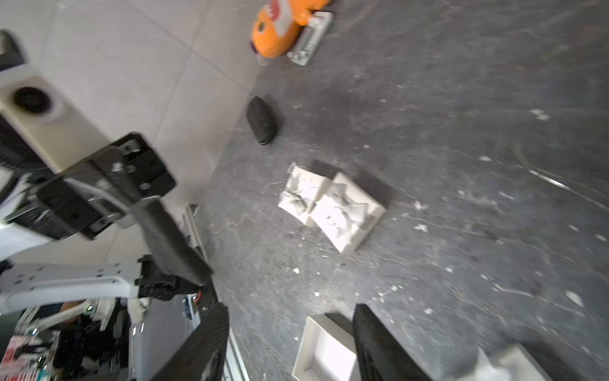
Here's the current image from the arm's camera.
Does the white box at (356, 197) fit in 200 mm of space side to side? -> Yes.
